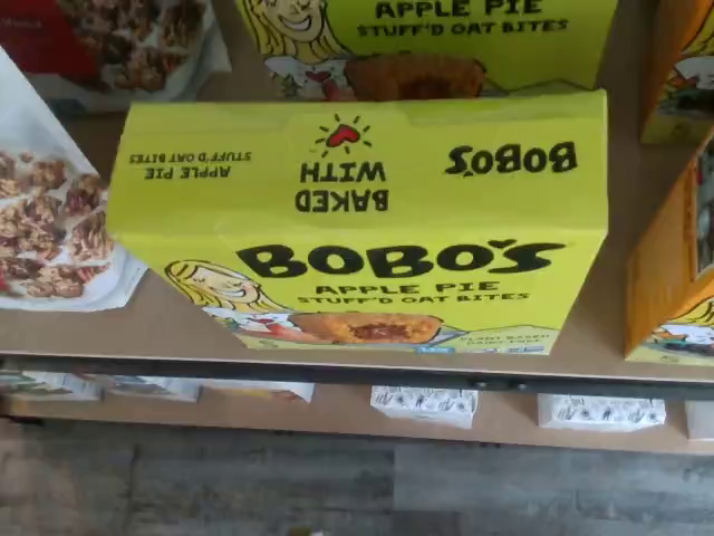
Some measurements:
Check which of the point at (262, 41) and the point at (307, 109) is farther from the camera.

The point at (262, 41)

For this image, determine the depth of the point at (123, 431). Report lengths in mm.

1109mm

please estimate depth for the point at (83, 318)
Report lengths in mm.

374mm

depth from camera for the point at (75, 132)
Report lengths in mm.

412mm

Is the point at (107, 60) in front of the point at (446, 419), as seen from the camera?

Yep

Straight-line distance, the point at (107, 60) to the point at (83, 318)? Report lengths in mm.

140mm

